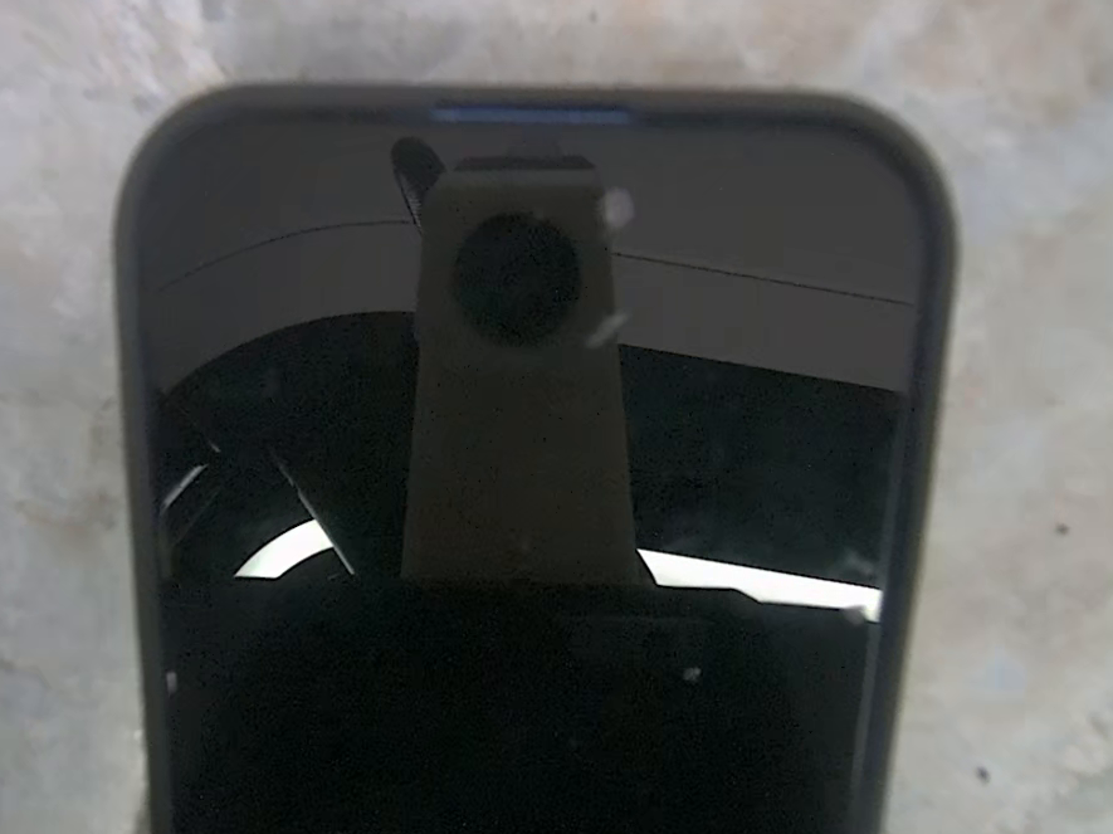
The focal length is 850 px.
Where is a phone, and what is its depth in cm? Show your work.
Pixel: (537, 344)
Opposite edges: (141, 659), (902, 659)
Span in pixels = 902 − 141 = 761 px
True span ≈ 7.7 cm
Depth = focal length × true span ÷ span in pixels = 850 × 7.7 ÷ 761 = 8.6 cm
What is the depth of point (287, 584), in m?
0.085
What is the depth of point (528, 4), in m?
0.081
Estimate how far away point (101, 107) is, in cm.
8.4
